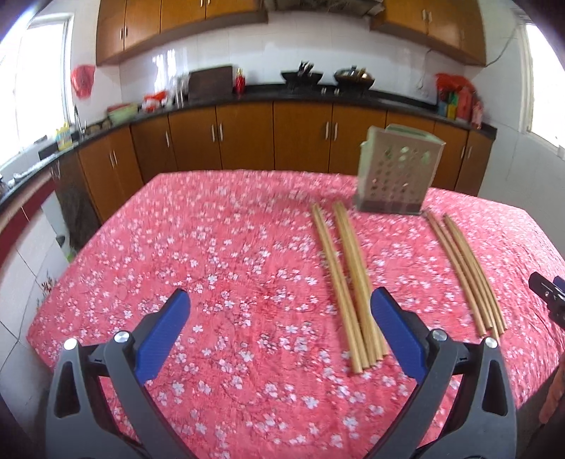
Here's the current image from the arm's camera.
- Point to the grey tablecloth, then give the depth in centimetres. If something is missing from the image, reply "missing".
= missing
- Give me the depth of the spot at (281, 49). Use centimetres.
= 138.7
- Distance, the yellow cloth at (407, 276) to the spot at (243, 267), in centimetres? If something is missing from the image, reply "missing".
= missing
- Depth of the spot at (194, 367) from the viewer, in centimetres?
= 15.6
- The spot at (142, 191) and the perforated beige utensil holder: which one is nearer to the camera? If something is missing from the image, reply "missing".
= perforated beige utensil holder
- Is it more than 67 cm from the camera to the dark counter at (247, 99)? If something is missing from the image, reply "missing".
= Yes.
